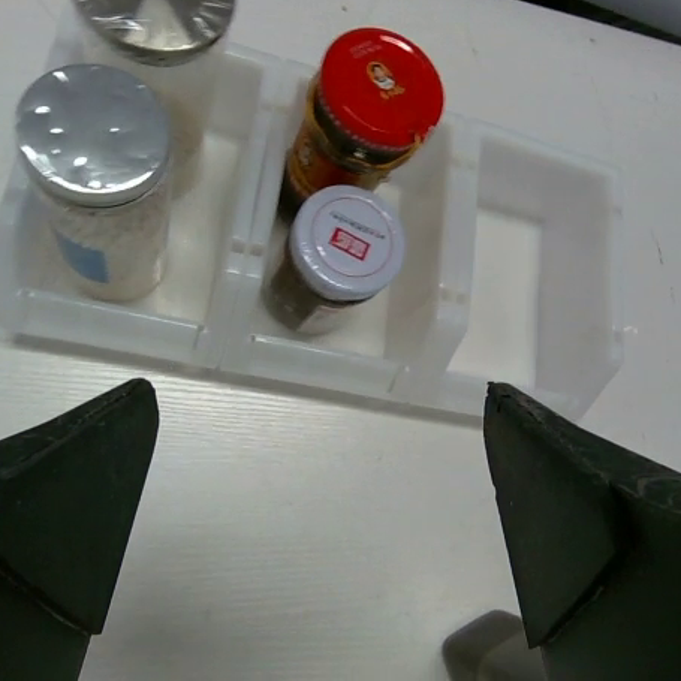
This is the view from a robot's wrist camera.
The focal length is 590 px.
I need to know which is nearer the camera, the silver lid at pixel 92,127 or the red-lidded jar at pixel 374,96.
The silver lid.
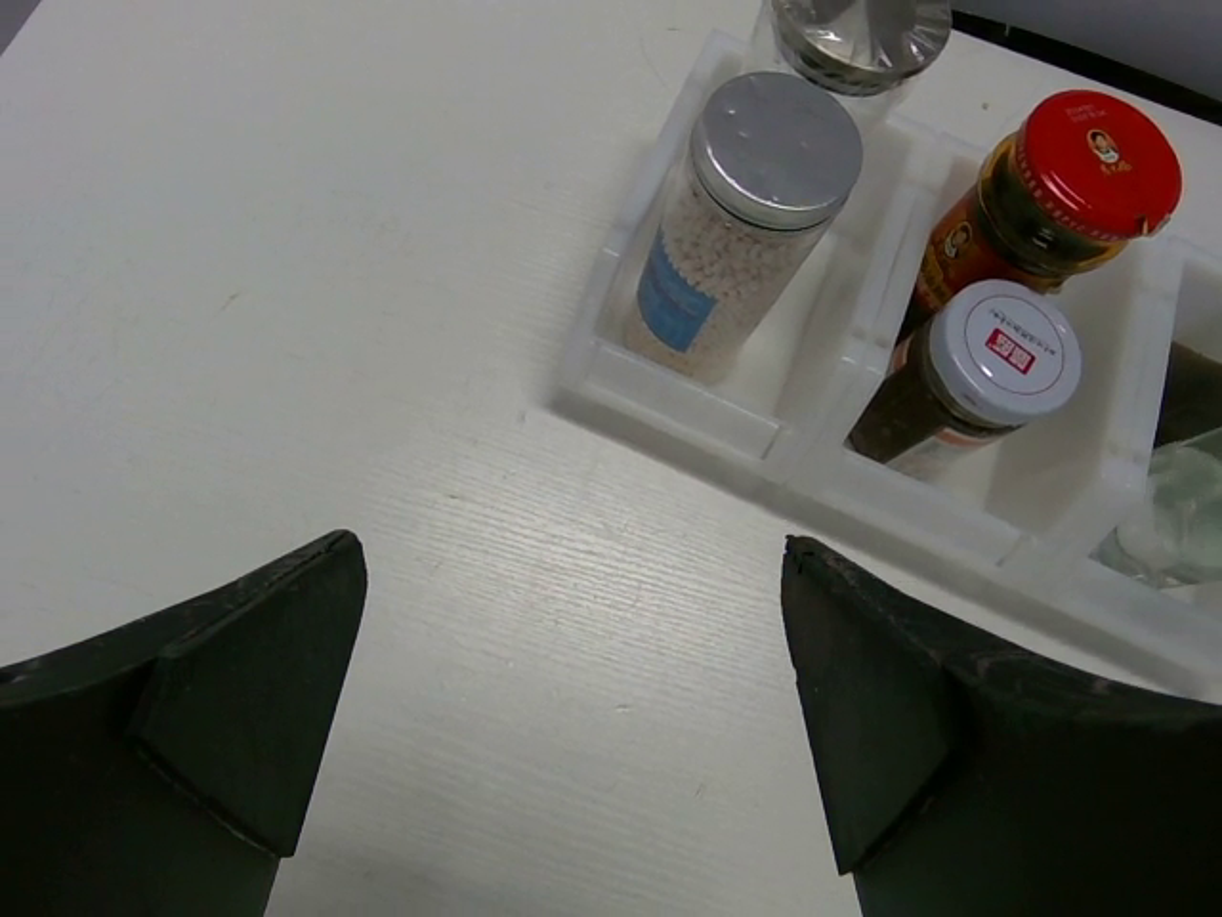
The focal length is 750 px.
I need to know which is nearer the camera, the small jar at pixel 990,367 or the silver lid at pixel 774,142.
The silver lid.
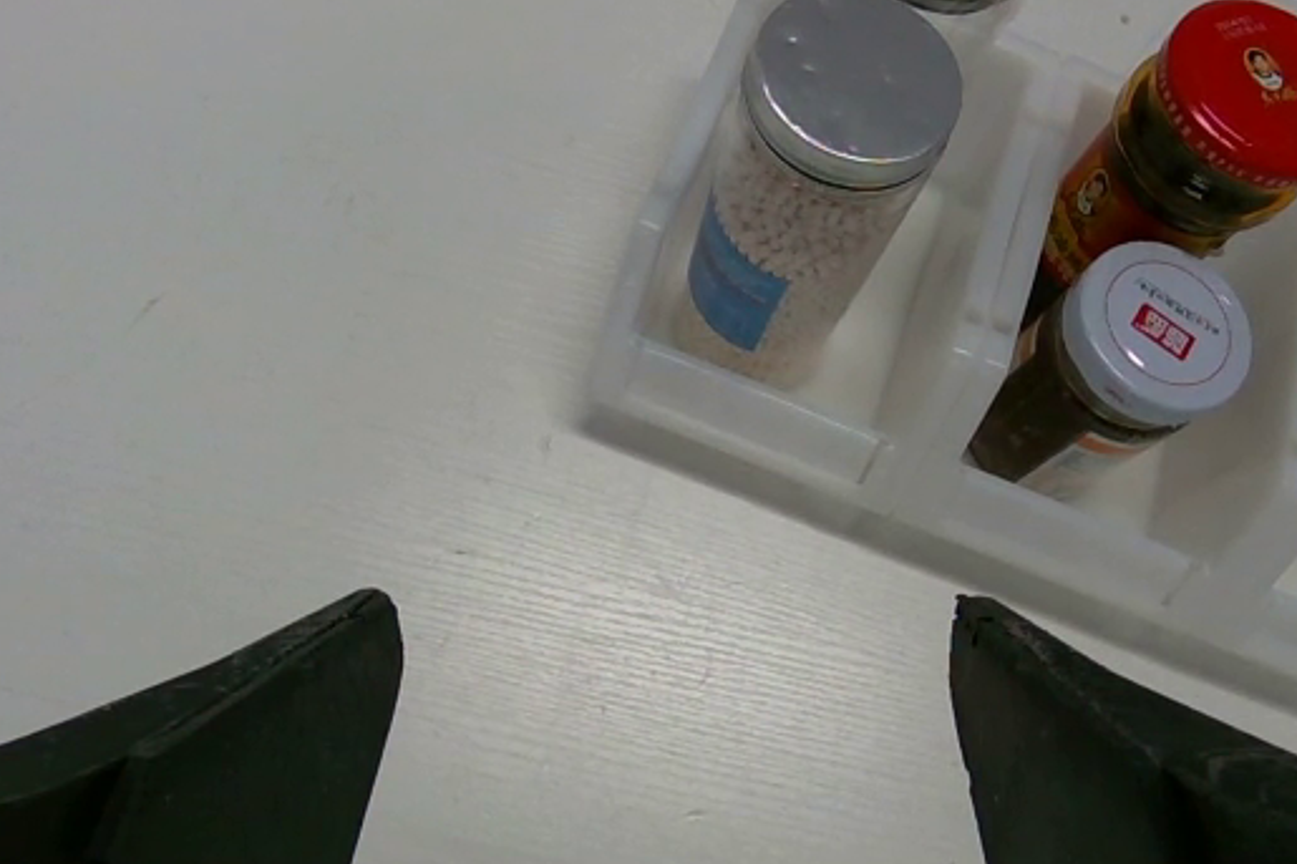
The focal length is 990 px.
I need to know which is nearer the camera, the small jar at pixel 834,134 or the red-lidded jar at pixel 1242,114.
The small jar.
